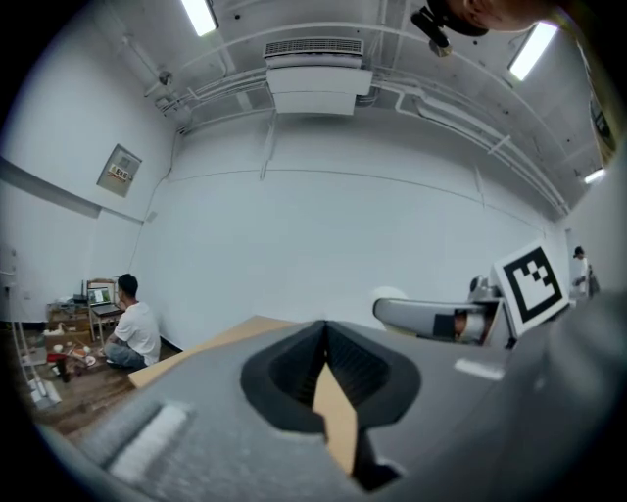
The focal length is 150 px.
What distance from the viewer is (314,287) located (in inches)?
43.65

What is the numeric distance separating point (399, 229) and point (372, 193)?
0.390 m

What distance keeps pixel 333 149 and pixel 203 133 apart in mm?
1865

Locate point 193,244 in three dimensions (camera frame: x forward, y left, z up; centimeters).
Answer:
(119.7, 121.0, 4.6)

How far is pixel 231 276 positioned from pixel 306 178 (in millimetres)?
1070

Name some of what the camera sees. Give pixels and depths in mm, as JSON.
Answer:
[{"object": "table", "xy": [212, 342], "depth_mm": 544}]

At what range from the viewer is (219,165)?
1330 mm

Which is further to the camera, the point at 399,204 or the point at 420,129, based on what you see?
the point at 420,129

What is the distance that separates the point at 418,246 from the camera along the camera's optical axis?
3.695 ft

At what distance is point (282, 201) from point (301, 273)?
63.3cm

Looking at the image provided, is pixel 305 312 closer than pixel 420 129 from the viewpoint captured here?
Yes

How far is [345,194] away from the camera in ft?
3.995

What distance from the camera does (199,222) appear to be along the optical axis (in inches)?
48.54

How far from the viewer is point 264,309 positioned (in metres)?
1.095

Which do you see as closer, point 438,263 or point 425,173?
point 438,263

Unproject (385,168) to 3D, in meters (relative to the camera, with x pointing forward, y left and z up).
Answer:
(1.251, -0.657, 0.786)

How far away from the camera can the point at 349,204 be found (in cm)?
120.3

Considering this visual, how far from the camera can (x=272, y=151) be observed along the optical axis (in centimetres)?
135.0
